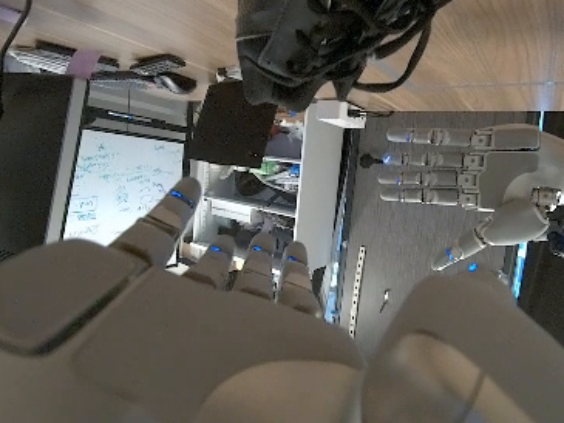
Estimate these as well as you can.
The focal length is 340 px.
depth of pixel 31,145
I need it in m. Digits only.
0.624
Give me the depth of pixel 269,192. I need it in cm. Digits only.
218.7
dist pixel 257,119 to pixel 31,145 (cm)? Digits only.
40.7
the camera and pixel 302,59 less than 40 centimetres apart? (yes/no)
Yes.
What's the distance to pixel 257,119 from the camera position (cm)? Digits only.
78.0
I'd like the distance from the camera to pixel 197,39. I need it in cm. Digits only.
53.7
